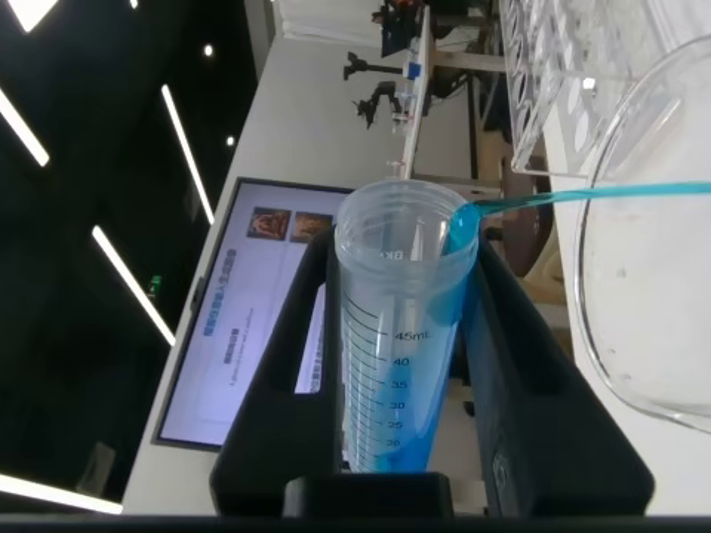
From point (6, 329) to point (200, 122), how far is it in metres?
3.104

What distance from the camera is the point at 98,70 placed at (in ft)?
14.244

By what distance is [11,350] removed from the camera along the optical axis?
12.648 ft

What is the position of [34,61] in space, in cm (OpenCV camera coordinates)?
(-255.4, -163.5, 379.2)

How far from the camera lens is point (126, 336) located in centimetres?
503.3

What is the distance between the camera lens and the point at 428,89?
2.351m

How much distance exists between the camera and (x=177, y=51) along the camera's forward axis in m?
5.240

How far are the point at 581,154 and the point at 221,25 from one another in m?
6.489

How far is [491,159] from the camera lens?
3736 mm

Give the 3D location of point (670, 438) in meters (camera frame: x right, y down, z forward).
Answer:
(0.166, 0.091, 0.249)

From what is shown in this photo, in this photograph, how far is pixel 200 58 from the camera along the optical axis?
5.609 meters

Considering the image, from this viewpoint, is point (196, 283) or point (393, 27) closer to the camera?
point (393, 27)

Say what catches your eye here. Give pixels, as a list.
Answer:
- tube (390, 356)

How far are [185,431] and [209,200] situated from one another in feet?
12.828

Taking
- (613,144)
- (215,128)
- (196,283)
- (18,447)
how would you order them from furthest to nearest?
(215,128)
(18,447)
(196,283)
(613,144)

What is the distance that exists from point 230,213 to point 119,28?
8.373ft

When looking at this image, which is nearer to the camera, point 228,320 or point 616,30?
point 616,30

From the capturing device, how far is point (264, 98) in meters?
4.386
